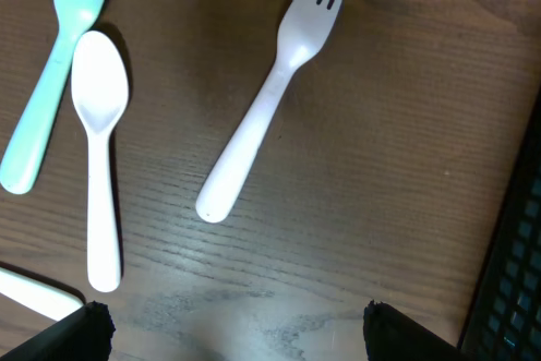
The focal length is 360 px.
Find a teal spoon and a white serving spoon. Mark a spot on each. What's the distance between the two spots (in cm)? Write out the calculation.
Teal spoon: pixel (19, 179), depth ≈ 21.7 cm
White serving spoon: pixel (98, 74), depth ≈ 19.7 cm
Difference across the image ≈ 8.1 cm
Depth difference = 21.7 - 19.7 = 2.0 cm
Straight-line distance = √(difference across the image² + depth difference²) = √(8.1² + 2.0²) = 8.3 cm
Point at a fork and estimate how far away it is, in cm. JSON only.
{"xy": [292, 52], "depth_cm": 19.2}
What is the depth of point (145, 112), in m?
0.212
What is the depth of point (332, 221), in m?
0.226
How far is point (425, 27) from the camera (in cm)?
19.5
